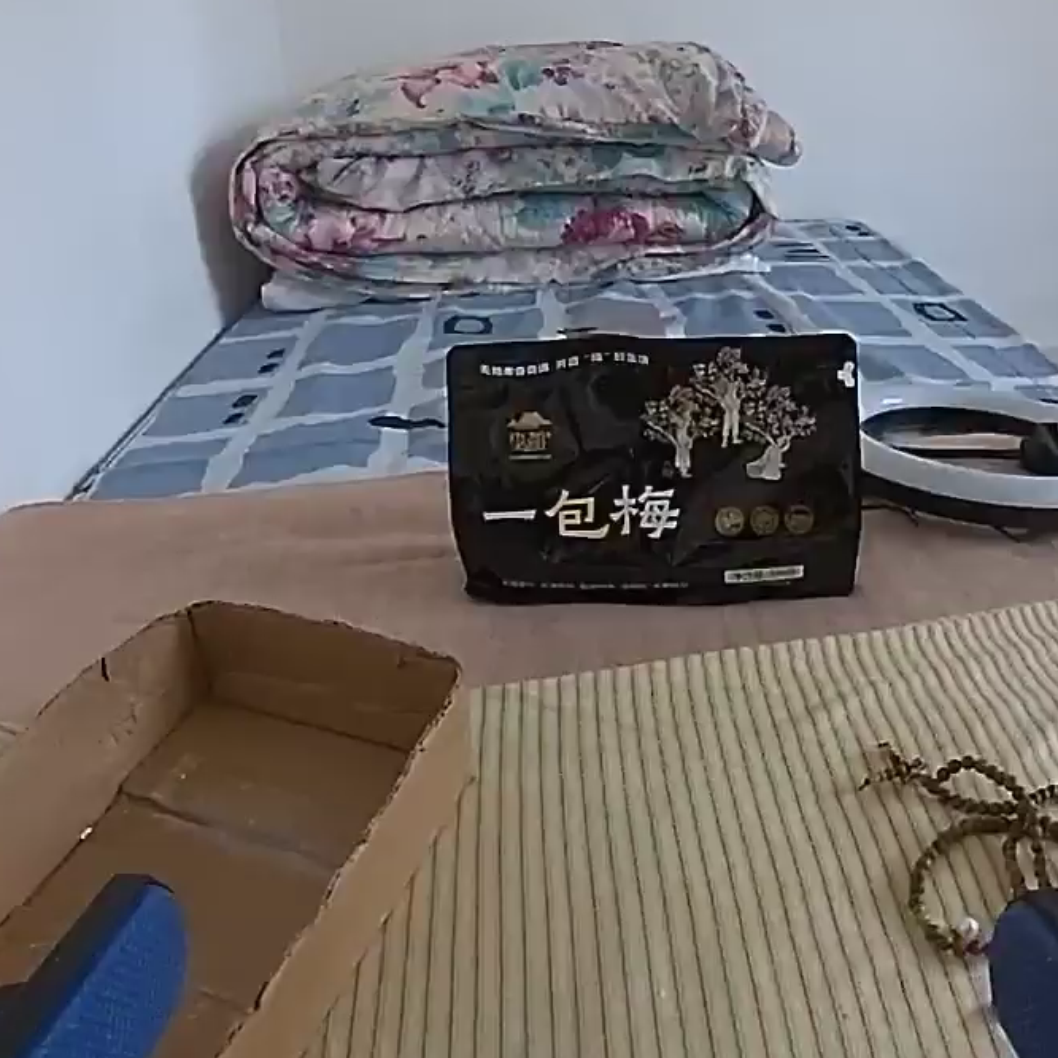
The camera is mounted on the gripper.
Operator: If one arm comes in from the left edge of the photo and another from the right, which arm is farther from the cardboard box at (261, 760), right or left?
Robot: right
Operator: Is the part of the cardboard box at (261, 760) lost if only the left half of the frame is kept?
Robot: no
